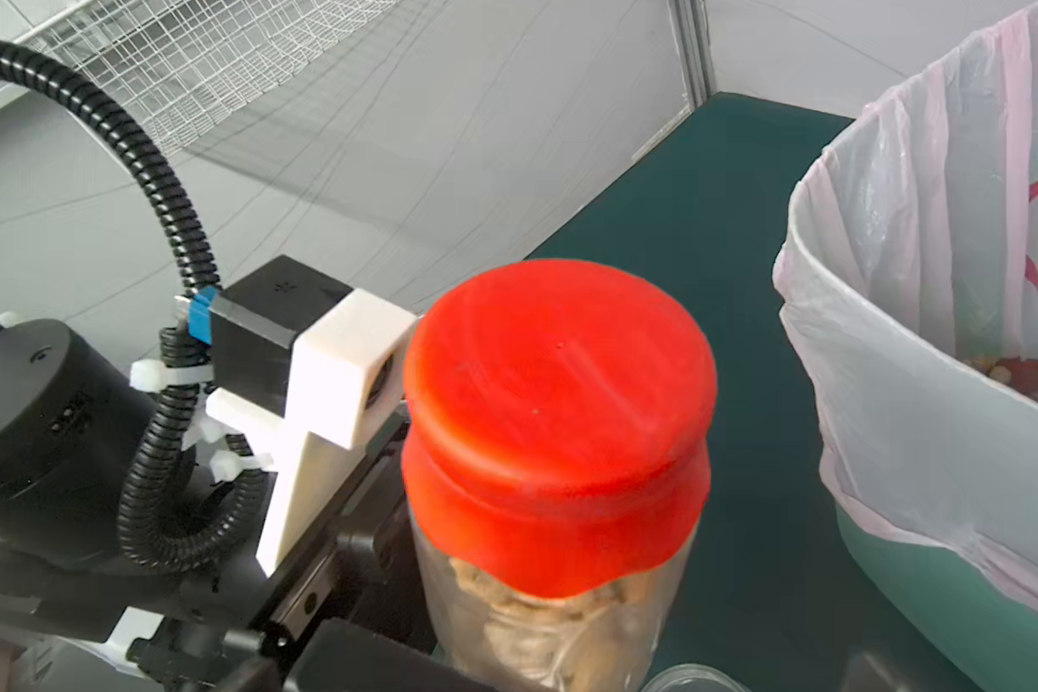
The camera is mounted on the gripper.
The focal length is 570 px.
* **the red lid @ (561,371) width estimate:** 5.0 cm
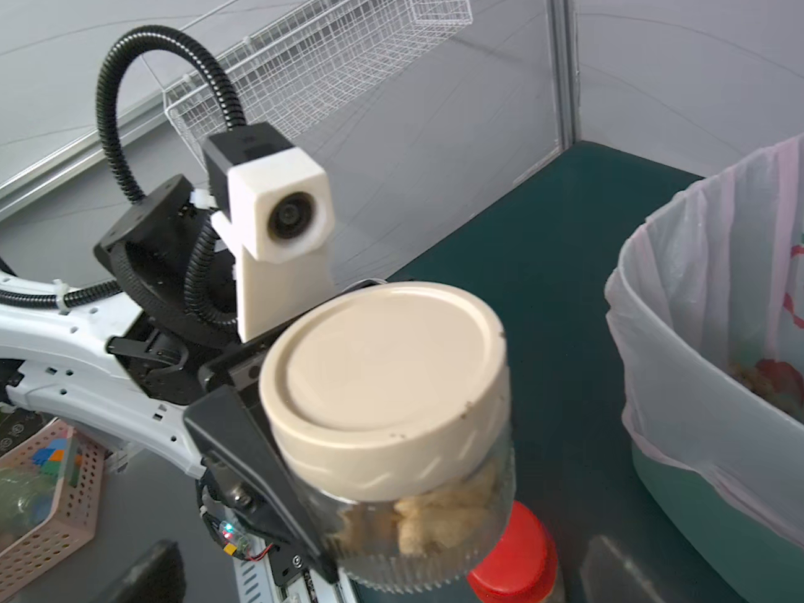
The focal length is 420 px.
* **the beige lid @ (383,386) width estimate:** 6.8 cm
